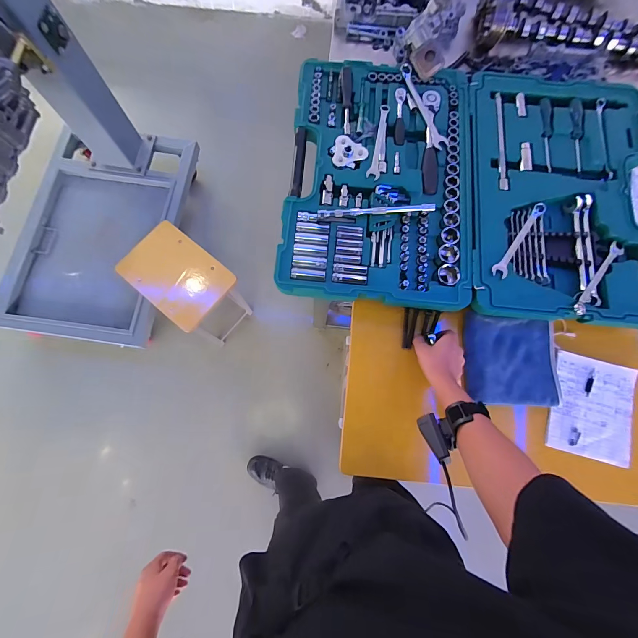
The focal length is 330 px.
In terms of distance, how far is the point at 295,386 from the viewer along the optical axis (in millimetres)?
1441

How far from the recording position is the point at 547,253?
63.7 centimetres

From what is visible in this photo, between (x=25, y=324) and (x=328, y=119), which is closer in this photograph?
(x=328, y=119)

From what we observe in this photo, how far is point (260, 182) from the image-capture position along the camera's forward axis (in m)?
2.52

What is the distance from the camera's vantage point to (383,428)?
2.058 feet

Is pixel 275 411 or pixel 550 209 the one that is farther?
pixel 275 411

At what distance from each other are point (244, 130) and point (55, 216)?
4.719 ft

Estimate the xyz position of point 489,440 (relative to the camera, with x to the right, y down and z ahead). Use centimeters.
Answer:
(22.0, 15.7, 42.0)

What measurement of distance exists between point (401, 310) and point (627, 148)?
58.9 cm

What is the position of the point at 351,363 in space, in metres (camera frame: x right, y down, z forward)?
(0.064, 0.090, 0.652)

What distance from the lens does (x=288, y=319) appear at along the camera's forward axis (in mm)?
1430

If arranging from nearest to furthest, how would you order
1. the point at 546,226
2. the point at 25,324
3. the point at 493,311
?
the point at 493,311 < the point at 546,226 < the point at 25,324

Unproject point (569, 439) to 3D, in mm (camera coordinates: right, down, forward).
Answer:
(470, 226, 610)

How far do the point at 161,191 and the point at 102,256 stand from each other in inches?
14.34

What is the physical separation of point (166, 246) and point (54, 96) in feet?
2.15

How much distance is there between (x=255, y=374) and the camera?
56.29 inches

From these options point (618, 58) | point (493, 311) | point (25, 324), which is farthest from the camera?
point (25, 324)

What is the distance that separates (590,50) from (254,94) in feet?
6.31

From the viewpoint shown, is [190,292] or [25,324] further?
[25,324]

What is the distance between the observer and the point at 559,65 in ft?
2.42

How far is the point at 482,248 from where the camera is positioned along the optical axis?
628mm

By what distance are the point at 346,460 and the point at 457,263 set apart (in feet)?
1.41

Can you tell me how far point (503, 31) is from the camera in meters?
0.74
